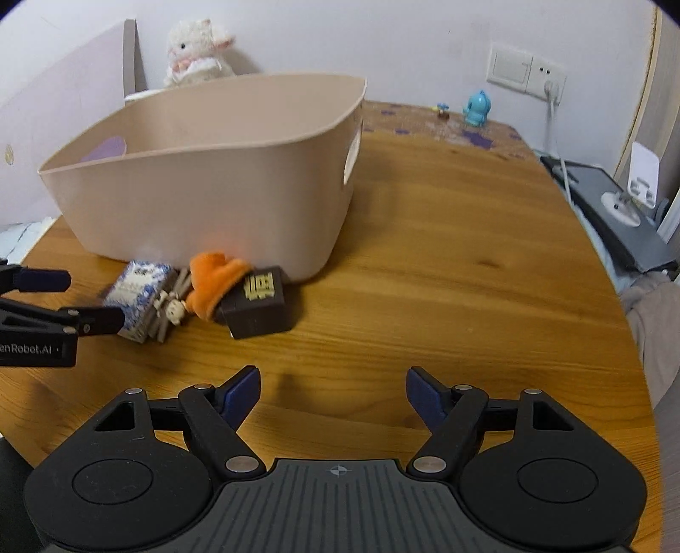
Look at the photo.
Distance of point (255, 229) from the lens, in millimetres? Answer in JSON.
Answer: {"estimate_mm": 182}
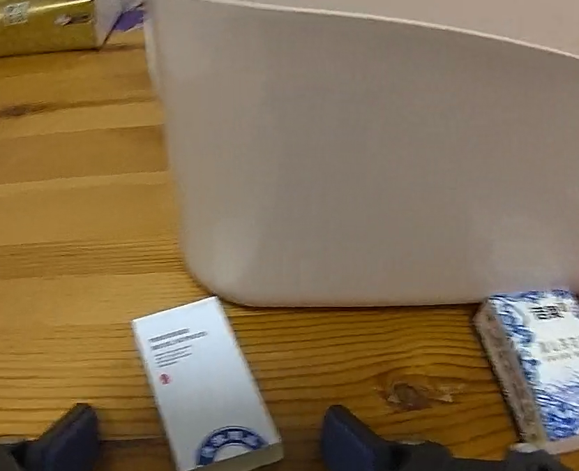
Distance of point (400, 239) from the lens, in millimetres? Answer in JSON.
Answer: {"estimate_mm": 168}
